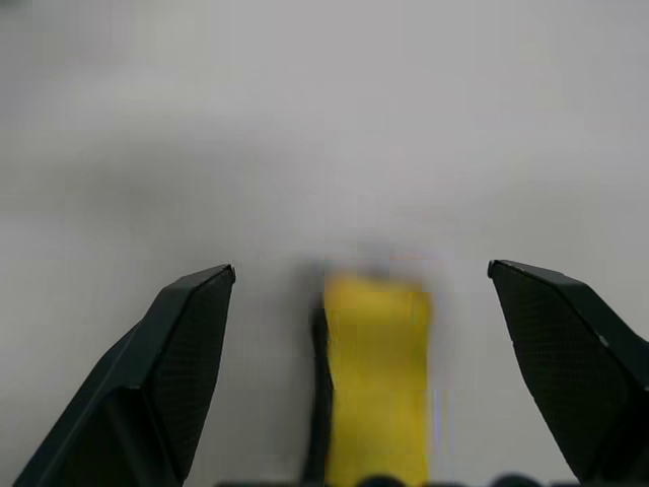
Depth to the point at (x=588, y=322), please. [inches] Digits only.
2.6
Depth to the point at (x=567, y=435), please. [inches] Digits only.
2.9
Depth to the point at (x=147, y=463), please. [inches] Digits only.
2.5
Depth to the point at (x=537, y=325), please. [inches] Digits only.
3.2
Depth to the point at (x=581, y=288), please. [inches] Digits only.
3.0
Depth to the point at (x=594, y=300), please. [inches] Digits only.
2.9
